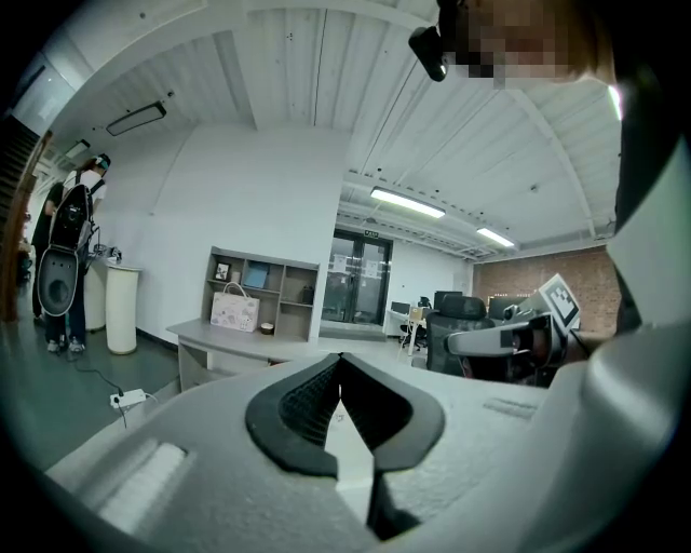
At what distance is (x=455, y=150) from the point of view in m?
1.42

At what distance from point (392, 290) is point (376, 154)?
325.0 cm

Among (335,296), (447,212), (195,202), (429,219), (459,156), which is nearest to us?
(195,202)

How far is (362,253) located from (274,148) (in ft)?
10.36

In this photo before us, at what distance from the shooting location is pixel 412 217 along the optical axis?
3207mm

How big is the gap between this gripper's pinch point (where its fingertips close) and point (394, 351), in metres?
3.56

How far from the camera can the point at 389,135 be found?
1.49 meters

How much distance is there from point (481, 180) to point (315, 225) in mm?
2436

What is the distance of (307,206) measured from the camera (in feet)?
4.52

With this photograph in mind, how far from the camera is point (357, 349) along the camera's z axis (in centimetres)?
304.1

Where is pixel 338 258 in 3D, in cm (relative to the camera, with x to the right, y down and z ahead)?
(-7.5, -36.4, 404.6)

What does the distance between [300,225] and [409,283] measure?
378.0 centimetres

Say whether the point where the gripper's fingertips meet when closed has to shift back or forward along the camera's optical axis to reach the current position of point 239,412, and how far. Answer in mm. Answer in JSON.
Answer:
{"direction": "back", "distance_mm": 66}

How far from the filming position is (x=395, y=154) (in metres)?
1.76

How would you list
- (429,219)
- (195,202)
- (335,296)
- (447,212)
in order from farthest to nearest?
(335,296), (429,219), (447,212), (195,202)

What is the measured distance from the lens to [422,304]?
386.1cm

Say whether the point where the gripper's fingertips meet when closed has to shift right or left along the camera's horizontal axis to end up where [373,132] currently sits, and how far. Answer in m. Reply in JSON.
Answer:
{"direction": "right", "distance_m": 0.349}

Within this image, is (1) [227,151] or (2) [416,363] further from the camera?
(1) [227,151]

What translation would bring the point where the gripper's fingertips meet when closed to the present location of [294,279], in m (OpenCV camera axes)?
(-0.398, -0.004, 1.206)

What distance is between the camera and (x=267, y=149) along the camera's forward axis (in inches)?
53.26

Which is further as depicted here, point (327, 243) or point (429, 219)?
point (429, 219)

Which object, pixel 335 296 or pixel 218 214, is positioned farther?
pixel 335 296

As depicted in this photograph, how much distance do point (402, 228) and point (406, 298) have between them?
1896 millimetres

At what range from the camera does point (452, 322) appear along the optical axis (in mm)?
1074

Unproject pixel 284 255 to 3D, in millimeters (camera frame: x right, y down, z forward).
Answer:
(-475, -149, 1314)

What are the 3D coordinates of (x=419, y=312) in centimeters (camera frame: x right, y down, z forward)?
(149.1, 75.7, 289.8)

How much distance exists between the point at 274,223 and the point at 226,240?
461mm
